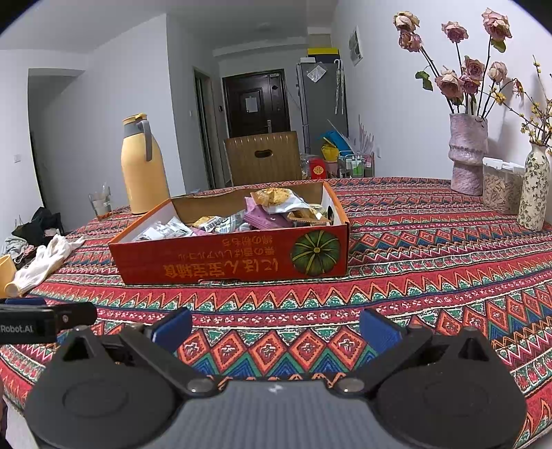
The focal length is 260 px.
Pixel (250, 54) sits 3.79m from the camera.
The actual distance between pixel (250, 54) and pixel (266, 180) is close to 4.14m.
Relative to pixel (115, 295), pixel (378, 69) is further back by 1.11m.
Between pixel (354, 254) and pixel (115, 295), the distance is 0.35m.
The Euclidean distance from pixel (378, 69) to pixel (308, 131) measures 1.54m.
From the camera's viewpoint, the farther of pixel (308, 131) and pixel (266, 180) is pixel (308, 131).
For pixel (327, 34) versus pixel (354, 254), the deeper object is pixel (327, 34).
